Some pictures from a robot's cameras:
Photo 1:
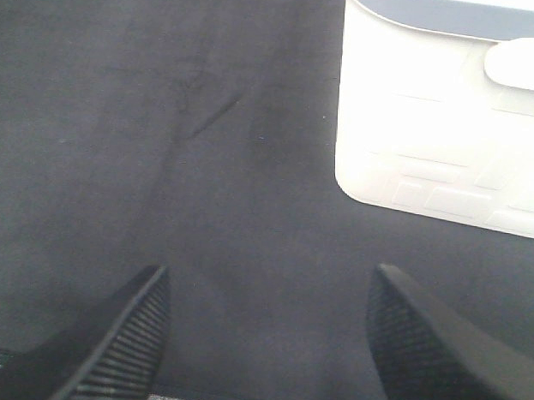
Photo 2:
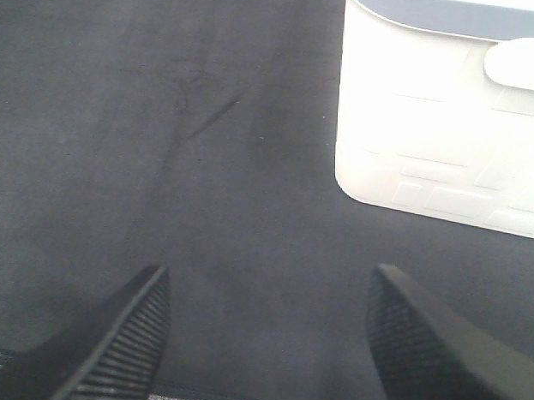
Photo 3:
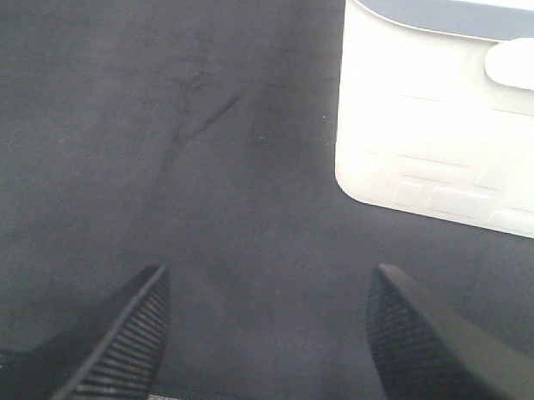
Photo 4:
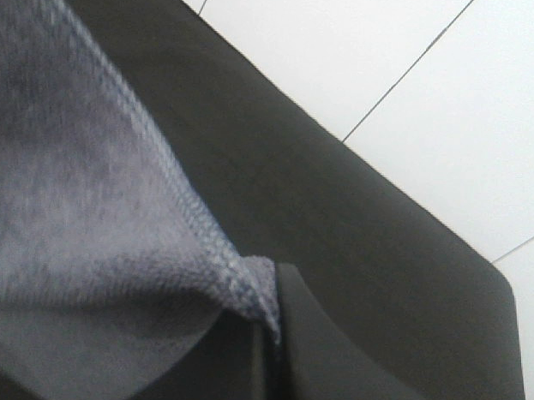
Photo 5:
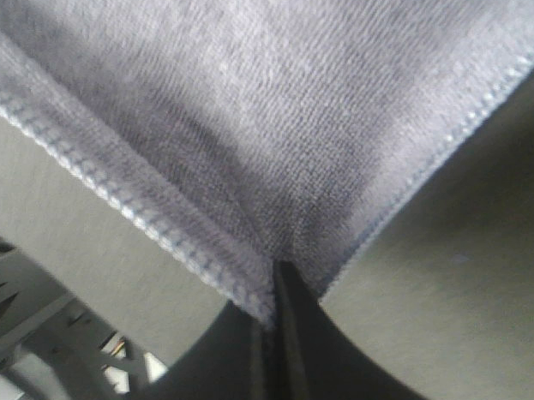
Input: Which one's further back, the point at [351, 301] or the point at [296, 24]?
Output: the point at [351, 301]
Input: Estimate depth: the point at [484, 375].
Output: 16.7 cm
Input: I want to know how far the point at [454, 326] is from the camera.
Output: 16.1 cm
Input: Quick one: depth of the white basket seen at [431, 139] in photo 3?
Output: 26.9 cm
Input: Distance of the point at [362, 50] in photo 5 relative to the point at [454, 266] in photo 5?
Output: 7.9 cm
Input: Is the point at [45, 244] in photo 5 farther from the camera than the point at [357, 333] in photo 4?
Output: no
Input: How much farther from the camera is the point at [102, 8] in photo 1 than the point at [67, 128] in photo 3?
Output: 9.9 cm
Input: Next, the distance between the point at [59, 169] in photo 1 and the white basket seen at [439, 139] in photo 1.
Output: 33.0 cm
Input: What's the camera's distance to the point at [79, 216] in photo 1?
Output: 37.4 cm
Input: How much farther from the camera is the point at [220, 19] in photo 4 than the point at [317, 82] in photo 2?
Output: 46.5 cm
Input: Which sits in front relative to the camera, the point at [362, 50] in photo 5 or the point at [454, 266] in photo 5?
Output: the point at [362, 50] in photo 5
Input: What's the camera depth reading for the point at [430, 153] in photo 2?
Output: 28.1 cm
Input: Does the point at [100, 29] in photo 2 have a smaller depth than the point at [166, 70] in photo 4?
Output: yes
